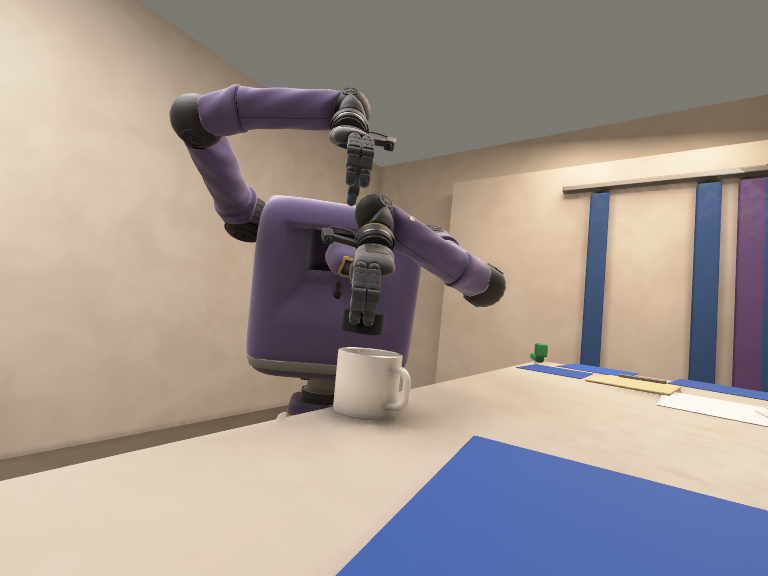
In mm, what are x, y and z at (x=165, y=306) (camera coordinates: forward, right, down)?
(2307, -1423, 120)

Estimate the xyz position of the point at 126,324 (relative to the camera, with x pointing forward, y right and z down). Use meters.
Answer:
(2.134, -1.550, 0.220)

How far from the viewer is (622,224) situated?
2541 mm

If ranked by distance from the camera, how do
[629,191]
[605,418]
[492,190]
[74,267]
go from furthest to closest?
[492,190] → [629,191] → [74,267] → [605,418]

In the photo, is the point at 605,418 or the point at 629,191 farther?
the point at 629,191

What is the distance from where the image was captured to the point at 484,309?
3.04 m

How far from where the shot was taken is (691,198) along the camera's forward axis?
2339 millimetres

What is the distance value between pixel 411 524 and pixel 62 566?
0.19 m

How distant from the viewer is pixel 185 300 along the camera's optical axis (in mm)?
2409

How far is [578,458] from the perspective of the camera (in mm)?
437

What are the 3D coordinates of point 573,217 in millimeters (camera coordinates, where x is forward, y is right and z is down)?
(2729, 1459, -543)

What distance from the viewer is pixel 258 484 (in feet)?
0.97

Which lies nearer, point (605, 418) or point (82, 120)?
point (605, 418)

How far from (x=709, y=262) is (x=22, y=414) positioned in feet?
12.98

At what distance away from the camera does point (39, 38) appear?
69.86 inches

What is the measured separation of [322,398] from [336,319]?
10.40 inches

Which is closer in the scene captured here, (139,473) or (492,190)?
(139,473)

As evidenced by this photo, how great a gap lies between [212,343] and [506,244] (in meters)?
2.45

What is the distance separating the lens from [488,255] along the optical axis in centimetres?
307.6

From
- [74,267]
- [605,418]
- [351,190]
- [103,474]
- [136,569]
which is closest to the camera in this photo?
[136,569]

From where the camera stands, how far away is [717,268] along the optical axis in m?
2.19

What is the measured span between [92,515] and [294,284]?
64.5 cm

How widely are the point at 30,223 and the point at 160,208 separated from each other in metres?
0.62
